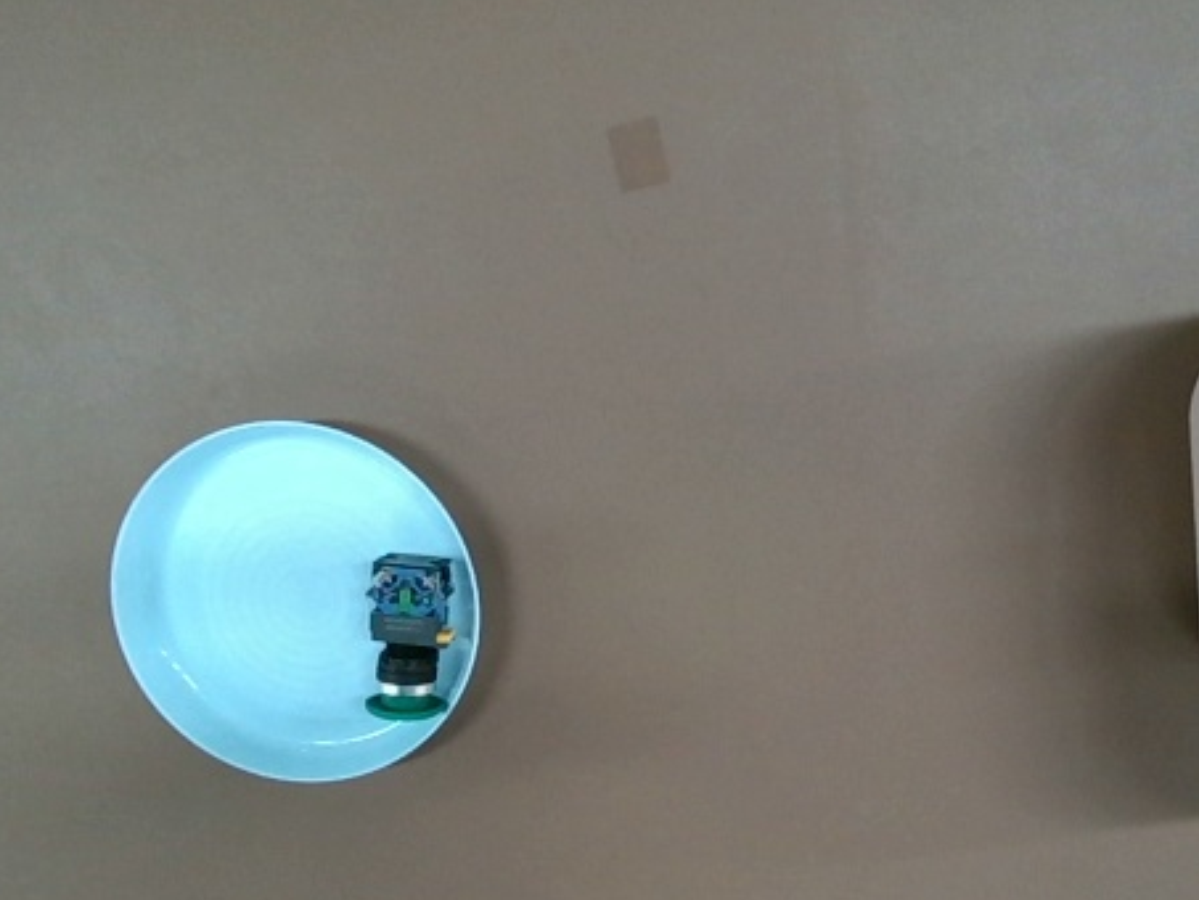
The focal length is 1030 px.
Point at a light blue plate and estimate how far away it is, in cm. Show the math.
Pixel: (255, 533)
Endpoints: (296, 422), (296, 779)
Span in the image = 779 - 422 = 357 px
Actual span ≈ 18.5 cm
Depth = focal length · actual span / span in the image = 1030 · 18.5 / 357 = 53.4 cm
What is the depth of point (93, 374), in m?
0.51
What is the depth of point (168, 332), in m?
0.50
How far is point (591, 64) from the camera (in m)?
0.47
